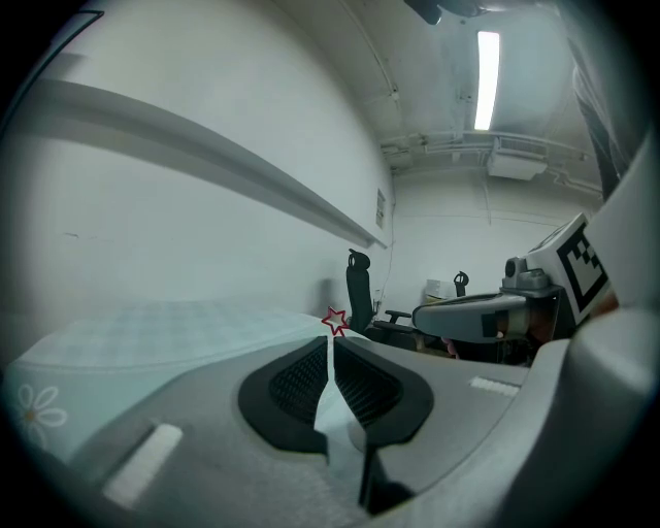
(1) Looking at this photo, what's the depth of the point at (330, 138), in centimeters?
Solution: 106.6 centimeters
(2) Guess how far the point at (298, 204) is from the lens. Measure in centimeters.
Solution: 109.2 centimeters
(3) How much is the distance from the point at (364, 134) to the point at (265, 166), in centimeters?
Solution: 162.5 centimeters
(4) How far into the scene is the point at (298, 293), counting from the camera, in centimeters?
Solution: 118.9 centimeters
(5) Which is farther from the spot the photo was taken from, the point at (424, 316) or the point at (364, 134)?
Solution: the point at (364, 134)
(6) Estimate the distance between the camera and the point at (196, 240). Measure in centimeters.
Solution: 57.5 centimeters
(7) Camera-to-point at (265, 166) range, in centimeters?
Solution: 70.6 centimeters
